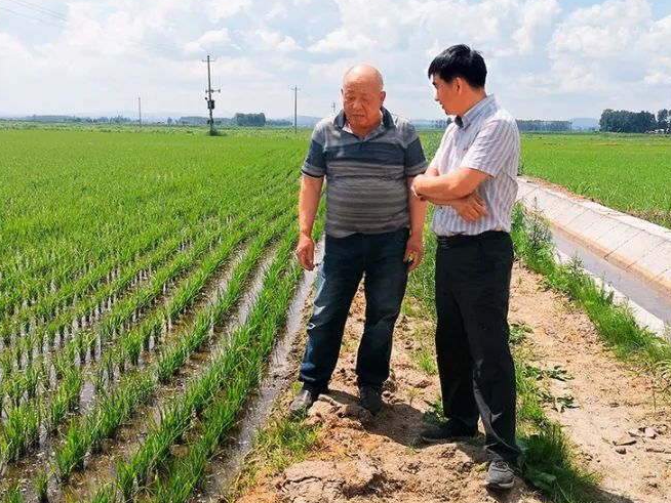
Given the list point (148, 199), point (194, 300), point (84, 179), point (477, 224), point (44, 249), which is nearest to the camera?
point (477, 224)

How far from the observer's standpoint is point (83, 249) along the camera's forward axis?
27.1ft

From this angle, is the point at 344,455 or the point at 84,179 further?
the point at 84,179

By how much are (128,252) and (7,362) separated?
11.6 ft

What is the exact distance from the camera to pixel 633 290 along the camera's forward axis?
25.6 ft

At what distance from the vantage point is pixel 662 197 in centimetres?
1425

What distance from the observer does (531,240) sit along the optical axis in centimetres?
948

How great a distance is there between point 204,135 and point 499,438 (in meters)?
61.6

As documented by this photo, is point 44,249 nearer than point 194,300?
No

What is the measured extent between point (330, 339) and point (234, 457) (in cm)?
81

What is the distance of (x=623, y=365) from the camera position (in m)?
4.83

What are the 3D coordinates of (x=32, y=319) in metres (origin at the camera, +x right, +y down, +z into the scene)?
(-2.46, 0.55, 5.63)

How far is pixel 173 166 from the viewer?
22350 mm

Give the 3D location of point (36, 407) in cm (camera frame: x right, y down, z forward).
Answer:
(-168, 88, 389)

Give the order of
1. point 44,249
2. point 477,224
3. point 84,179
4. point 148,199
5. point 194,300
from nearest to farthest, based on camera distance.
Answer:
point 477,224 → point 194,300 → point 44,249 → point 148,199 → point 84,179

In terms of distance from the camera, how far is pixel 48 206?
38.7 ft

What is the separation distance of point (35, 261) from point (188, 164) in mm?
16486

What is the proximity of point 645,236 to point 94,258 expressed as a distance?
277 inches

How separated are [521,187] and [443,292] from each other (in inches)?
633

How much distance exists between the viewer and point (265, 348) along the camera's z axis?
5.00 m

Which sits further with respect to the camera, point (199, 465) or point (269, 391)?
point (269, 391)

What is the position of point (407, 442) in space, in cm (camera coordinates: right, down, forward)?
(38, 100, 357)

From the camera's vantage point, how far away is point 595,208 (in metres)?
12.2
